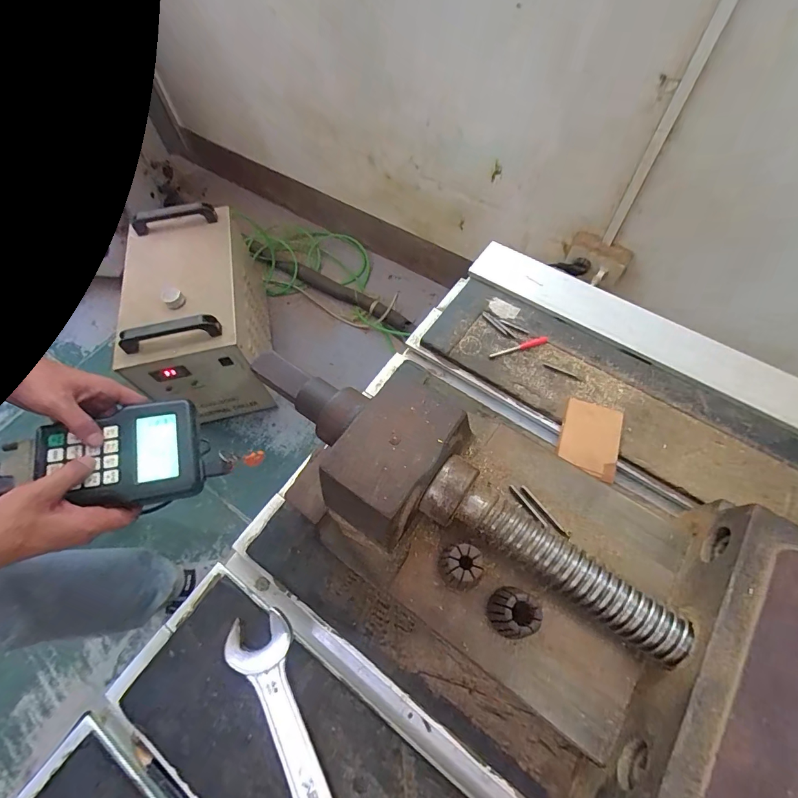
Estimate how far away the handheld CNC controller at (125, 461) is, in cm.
43.0
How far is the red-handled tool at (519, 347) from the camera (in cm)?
32.1
